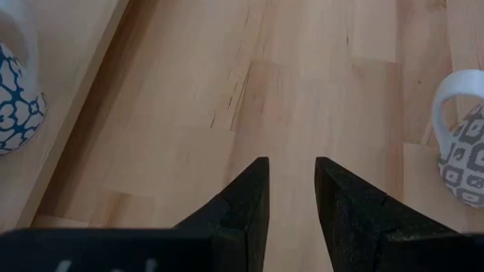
* **gripper tip distance to the handle at (476, 83):** 12.1 centimeters.
* **left/right shift for the mug at (6, 98):** Left 16.4 centimeters.
* **jaw tips to the mug at (6, 98) forward along the gripper's axis:** 7.2 centimeters.
